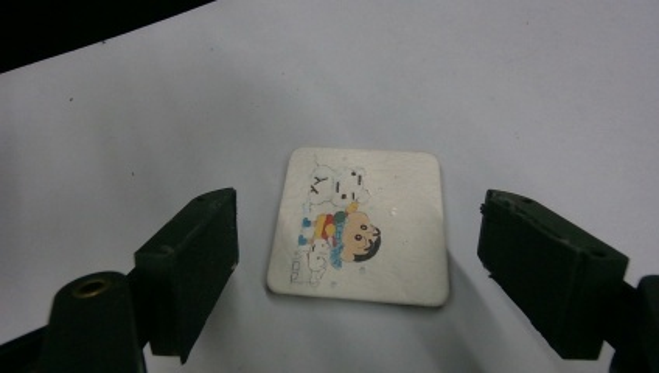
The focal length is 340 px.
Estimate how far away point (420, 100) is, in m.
0.15
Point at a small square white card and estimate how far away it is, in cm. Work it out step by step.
Position in the image: (359, 244)
Edge pixels: (279, 217), (443, 231)
Apparent span = √((443 − 279)² + (231 − 217)²) = 165 px
Real span ≈ 5.8 cm
Distance from the camera = focal length × real span / apparent span = 340 × 5.8 / 165 = 12.0 cm
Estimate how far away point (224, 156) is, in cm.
14.5
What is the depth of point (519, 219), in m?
0.07
